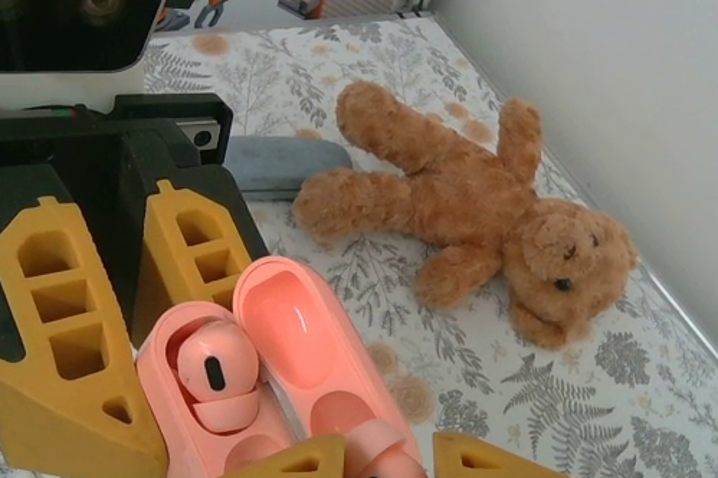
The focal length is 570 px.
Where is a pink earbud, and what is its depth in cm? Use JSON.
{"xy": [217, 359], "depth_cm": 10.8}
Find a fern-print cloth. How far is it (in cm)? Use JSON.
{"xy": [633, 412], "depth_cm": 51.8}
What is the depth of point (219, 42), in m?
0.667
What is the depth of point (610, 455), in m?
0.486
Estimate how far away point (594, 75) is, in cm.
68.8
